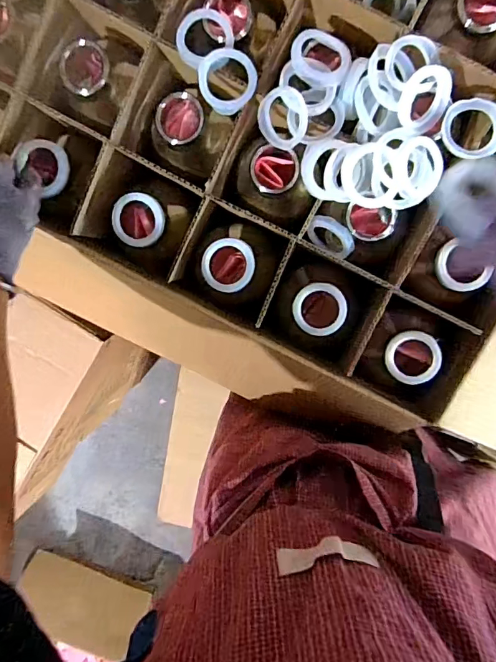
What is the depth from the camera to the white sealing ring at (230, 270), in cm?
49.0
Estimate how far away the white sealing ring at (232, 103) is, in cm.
44.9
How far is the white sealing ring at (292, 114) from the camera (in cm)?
44.8
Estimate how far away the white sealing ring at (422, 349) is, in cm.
48.9
